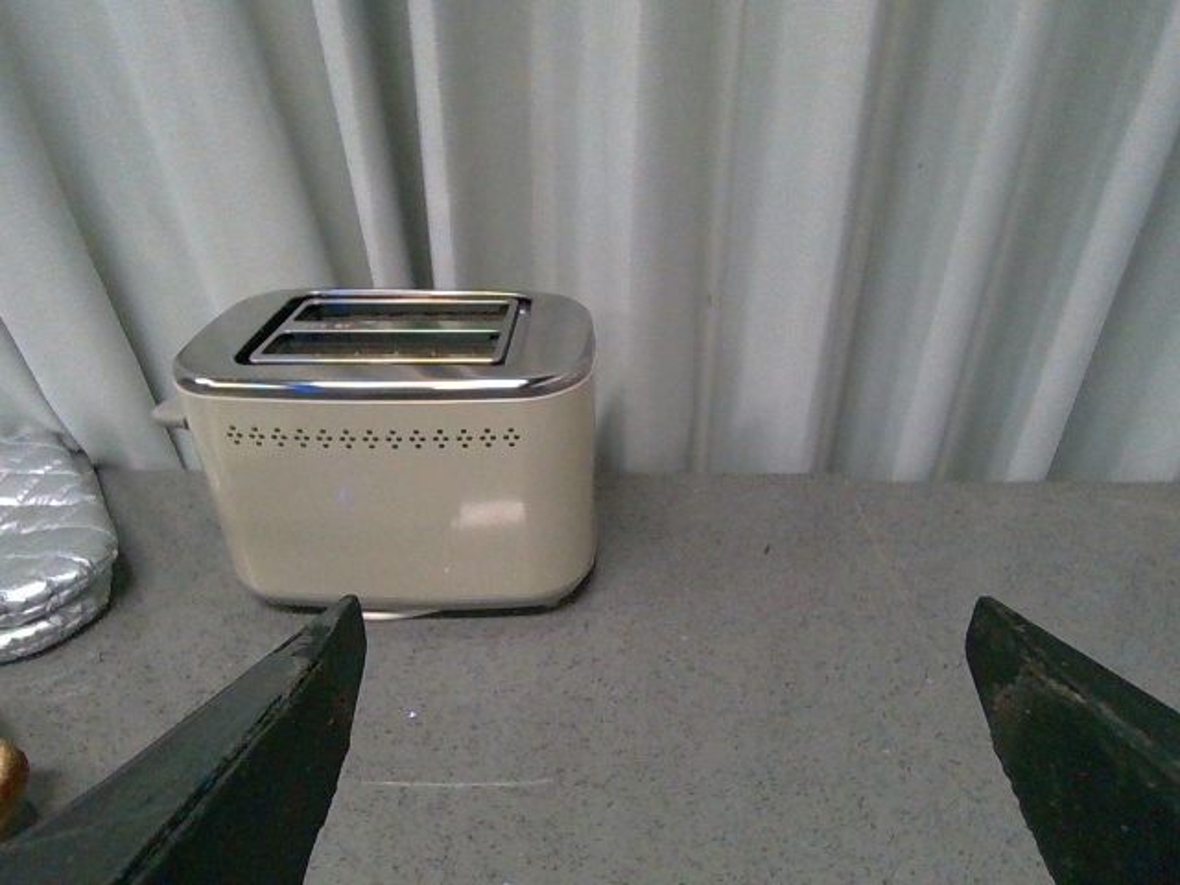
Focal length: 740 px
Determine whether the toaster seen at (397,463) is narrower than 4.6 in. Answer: No
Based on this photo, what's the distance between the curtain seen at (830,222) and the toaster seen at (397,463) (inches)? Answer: Around 14.0 in
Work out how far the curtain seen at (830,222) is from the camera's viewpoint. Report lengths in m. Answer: Around 0.537 m
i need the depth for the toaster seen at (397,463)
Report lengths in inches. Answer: Around 16.7 in
